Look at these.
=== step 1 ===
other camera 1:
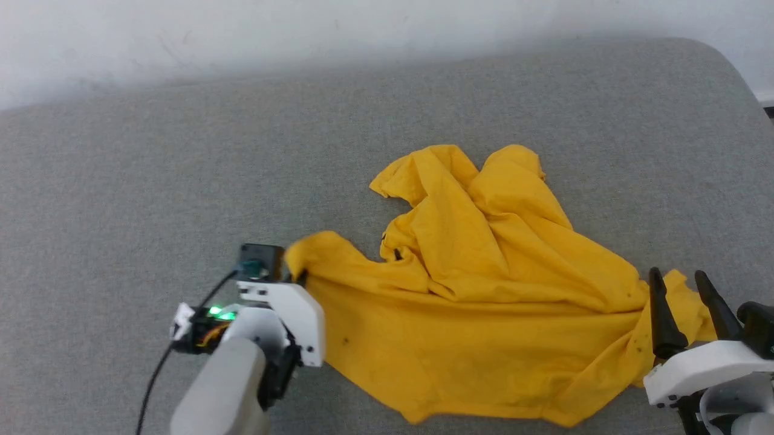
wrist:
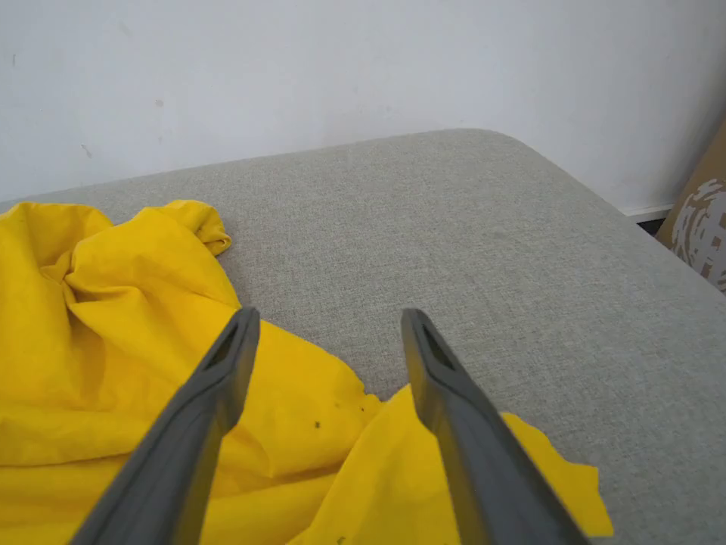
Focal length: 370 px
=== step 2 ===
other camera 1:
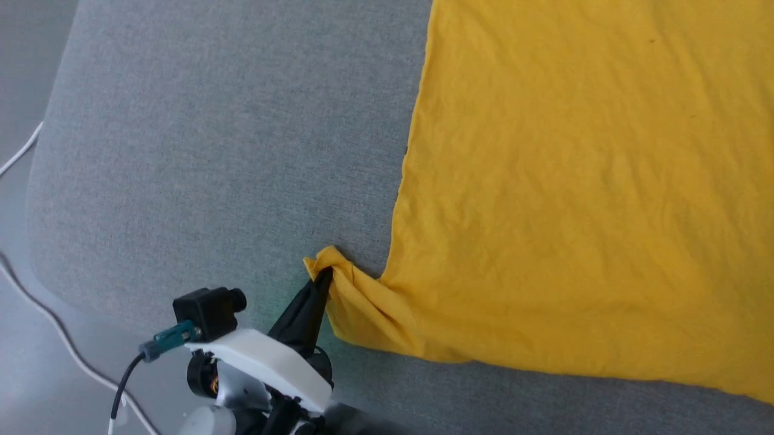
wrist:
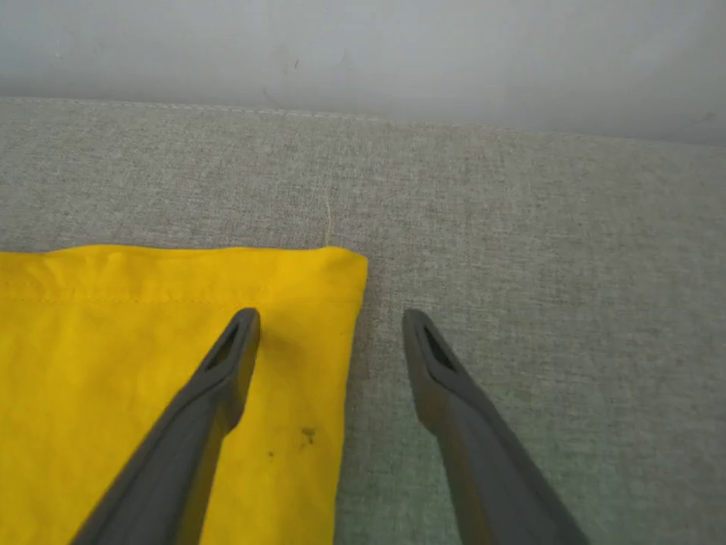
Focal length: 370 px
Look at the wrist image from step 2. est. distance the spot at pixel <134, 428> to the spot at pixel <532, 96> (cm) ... 27
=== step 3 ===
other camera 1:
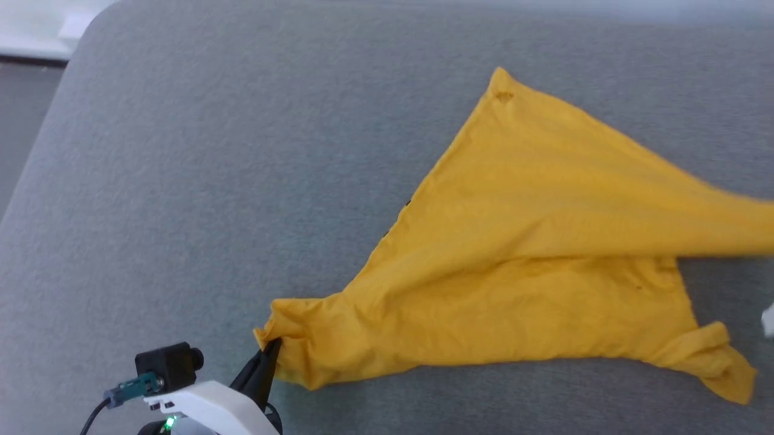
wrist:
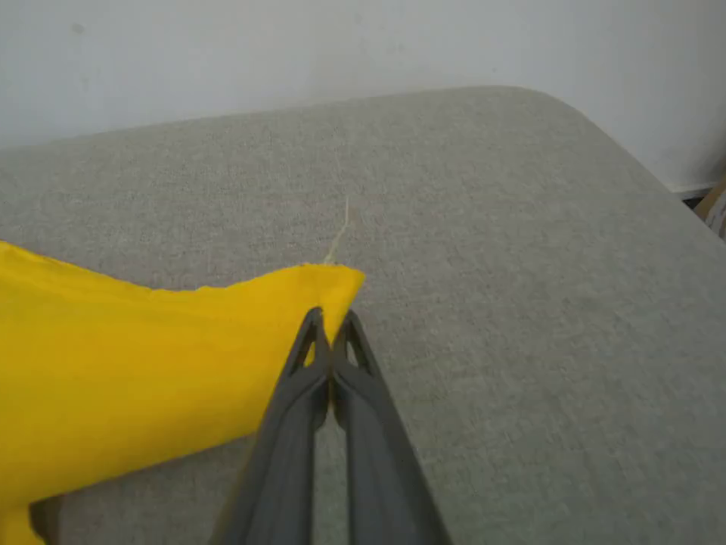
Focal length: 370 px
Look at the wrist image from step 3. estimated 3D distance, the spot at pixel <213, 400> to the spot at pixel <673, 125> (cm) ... 71
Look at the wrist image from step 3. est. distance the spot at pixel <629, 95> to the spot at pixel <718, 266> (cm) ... 40
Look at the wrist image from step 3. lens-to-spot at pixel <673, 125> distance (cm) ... 56
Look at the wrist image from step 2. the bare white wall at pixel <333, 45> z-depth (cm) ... 21
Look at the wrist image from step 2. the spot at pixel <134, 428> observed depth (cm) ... 11
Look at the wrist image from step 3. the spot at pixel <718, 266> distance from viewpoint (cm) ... 22
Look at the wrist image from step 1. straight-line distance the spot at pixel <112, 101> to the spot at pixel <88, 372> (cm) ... 43
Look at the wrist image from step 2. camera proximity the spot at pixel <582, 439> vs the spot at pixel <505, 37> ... spot at pixel <582, 439>
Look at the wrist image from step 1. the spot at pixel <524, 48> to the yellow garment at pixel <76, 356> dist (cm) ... 62
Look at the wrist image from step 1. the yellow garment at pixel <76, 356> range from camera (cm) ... 19
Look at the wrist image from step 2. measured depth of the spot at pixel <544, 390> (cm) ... 12
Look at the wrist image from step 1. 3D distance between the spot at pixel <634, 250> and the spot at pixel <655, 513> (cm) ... 19
